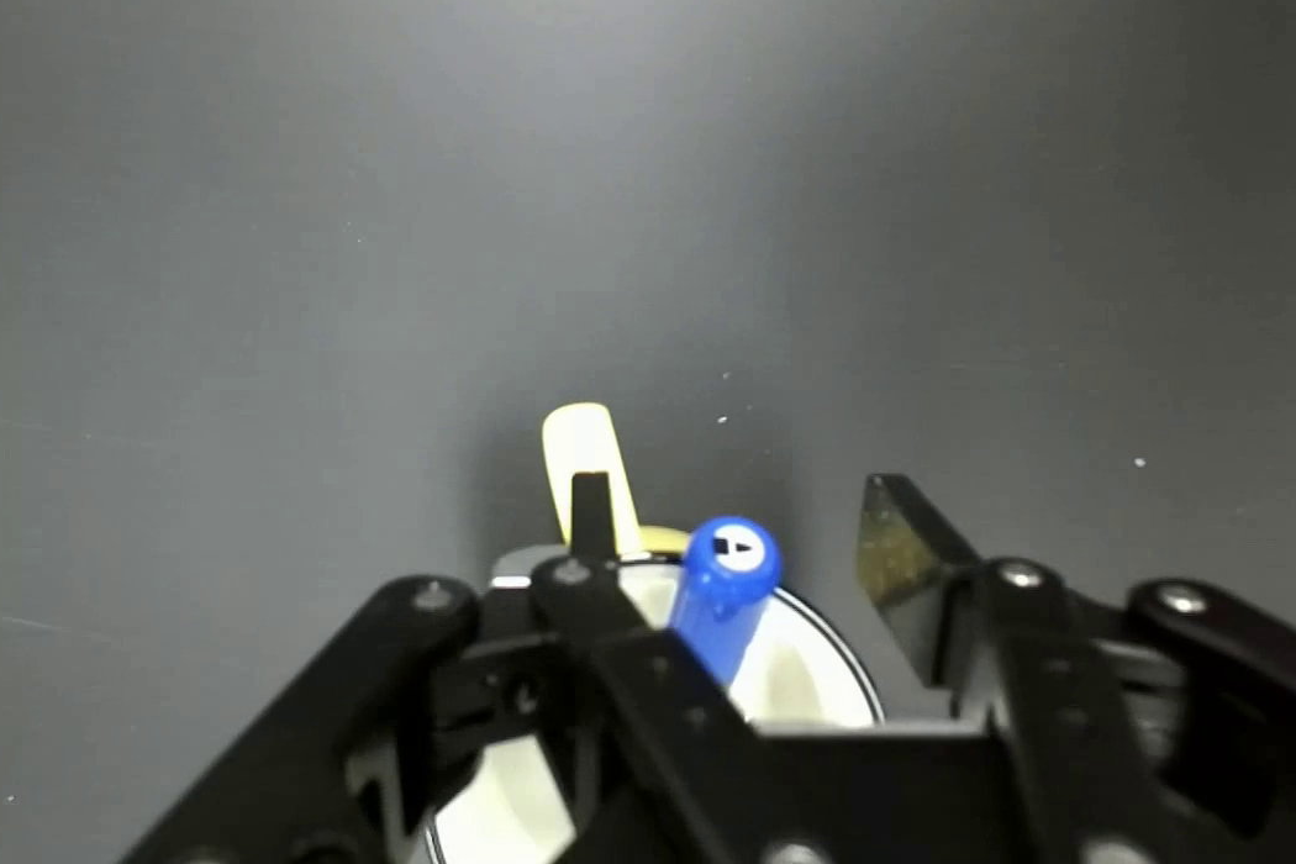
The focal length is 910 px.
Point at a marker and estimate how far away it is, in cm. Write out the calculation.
Location: (731, 572)
Opposite edges: (681, 576), (761, 613)
Span in the image = √((761 - 681)² + (613 - 576)²) = 88 px
Physical span ≈ 1.5 cm
Distance = focal length × physical span / span in the image = 910 × 1.5 / 88 = 15.5 cm
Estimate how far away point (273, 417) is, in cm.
27.0
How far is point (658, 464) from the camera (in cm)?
26.7
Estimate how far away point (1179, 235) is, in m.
0.262
